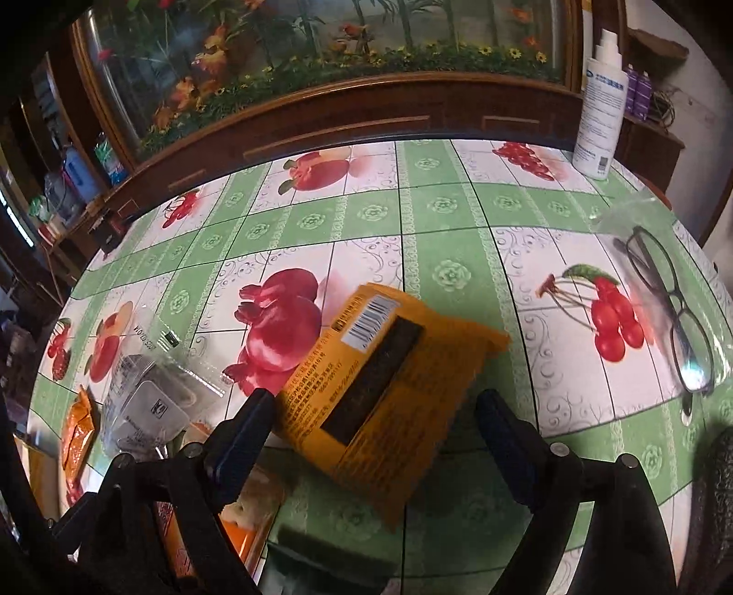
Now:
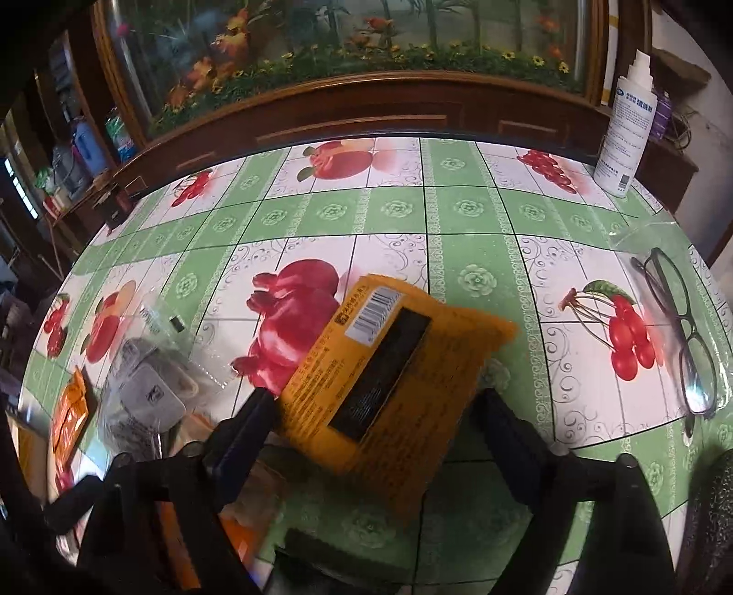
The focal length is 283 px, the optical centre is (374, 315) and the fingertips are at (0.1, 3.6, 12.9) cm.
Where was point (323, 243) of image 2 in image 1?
[303, 252]
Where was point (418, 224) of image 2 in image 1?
[393, 225]
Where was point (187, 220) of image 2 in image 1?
[177, 240]
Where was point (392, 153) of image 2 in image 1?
[368, 159]
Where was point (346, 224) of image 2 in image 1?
[324, 232]
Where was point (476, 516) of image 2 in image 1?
[461, 506]
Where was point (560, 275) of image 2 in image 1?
[536, 262]
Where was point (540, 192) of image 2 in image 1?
[516, 183]
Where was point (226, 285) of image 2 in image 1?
[215, 299]
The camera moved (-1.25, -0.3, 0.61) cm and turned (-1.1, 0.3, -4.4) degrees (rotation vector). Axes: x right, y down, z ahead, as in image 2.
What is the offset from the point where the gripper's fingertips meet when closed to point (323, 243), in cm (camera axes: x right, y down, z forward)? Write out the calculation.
In image 1: (303, 252)
Lens distortion: small
With the camera's turn undone = (303, 252) rotated by (1.1, -0.3, 4.4) degrees = (306, 241)
Parallax in x = 306 − 323 = -17 px
Pixels from centre = 306 − 374 = -68 px
Depth = (focal length × move right − pixels from centre × move ahead) / parallax = (283 × (-1.25) − (-68) × 0.61) / (-17) = (-353.75 − (-41.48)) / (-17) = -312.27 / (-17) = 18.4 cm
Right of the camera = (x − centre x) × depth / focal length = (323 − 374) × 18.4 / 283 = -3.3 cm
Down from the camera = (y − centre y) × depth / focal length = (243 − 315) × 18.4 / 283 = -4.7 cm
Offset = (right, down, depth) − fingertips = (-3.3, -4.7, 18.4) − (0.1, 3.6, 12.9) = (-3.4, -8.3, 5.5) cm
Would closing now pinch that exact spot? no
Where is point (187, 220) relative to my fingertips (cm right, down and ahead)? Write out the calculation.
In image 1: (177, 240)
Lens distortion: too large to triangulate
Depth ≈ 23.3 cm
Right of the camera ≈ -19.3 cm
Down from the camera ≈ -9.8 cm
Offset = (right, down, depth) − fingertips = (-19.3, -9.8, 23.3) − (0.1, 3.6, 12.9) = (-19.4, -13.4, 10.4) cm
Would closing now pinch that exact spot? no
